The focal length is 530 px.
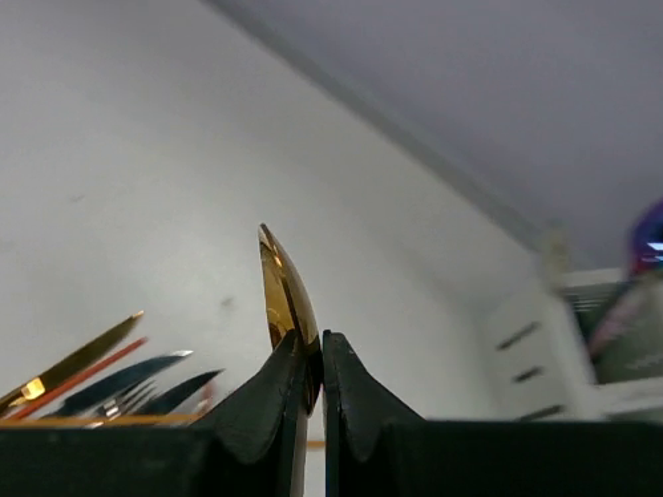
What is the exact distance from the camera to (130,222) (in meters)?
0.52

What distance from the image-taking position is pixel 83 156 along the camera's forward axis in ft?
1.80

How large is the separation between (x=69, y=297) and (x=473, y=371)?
0.38m

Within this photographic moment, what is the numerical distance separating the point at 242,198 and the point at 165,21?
0.897 feet

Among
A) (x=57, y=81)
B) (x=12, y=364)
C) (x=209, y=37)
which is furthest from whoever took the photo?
(x=209, y=37)

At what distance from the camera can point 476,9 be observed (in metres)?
0.44

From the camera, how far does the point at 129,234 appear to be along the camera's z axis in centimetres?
51.6

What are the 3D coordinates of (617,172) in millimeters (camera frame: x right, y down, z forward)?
(243, -65, 452)

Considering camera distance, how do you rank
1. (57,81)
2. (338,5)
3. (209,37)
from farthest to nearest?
(209,37), (57,81), (338,5)

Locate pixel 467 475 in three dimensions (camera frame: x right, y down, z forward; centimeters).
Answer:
(0.8, 1.4, 3.2)

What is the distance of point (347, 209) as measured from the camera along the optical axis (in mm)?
560

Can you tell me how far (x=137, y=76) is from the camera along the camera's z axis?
606 millimetres

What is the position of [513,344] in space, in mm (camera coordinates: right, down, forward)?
(144, 76, 415)

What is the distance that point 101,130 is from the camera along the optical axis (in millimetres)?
567

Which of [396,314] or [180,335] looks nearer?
[180,335]

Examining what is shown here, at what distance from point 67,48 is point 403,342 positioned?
51.3 cm

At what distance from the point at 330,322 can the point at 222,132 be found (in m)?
0.25

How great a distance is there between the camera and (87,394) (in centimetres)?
44.2

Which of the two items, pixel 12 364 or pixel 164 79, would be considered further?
pixel 164 79

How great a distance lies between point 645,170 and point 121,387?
1.566ft

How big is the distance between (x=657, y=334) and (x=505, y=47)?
25.5 cm

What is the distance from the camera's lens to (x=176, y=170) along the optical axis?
1.824 feet
